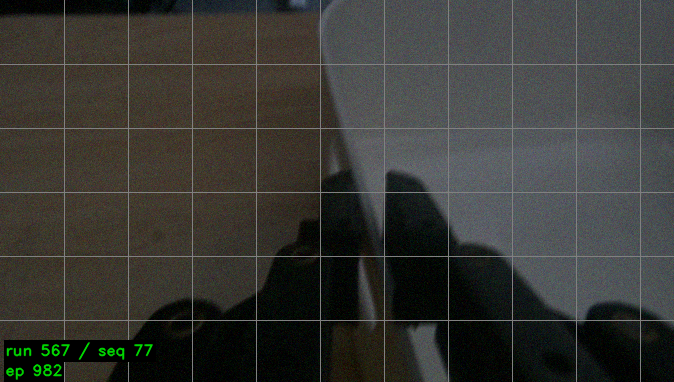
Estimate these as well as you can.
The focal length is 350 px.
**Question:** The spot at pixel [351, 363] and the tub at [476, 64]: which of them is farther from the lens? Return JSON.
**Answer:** {"estimate": "tub at [476, 64]"}

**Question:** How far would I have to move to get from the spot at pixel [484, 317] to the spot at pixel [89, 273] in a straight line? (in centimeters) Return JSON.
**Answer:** {"estimate_cm": 18.3}

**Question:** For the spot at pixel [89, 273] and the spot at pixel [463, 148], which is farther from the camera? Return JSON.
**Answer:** {"estimate": "spot at pixel [463, 148]"}

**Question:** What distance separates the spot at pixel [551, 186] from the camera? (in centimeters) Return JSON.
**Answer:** {"estimate_cm": 21.8}

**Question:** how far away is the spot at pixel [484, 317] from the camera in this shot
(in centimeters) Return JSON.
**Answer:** {"estimate_cm": 5.7}

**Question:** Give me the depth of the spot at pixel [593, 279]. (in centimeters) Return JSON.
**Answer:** {"estimate_cm": 18.7}

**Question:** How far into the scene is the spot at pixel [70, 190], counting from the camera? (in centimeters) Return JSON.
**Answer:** {"estimate_cm": 19.0}

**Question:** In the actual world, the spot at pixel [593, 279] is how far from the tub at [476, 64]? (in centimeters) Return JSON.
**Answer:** {"estimate_cm": 13.7}

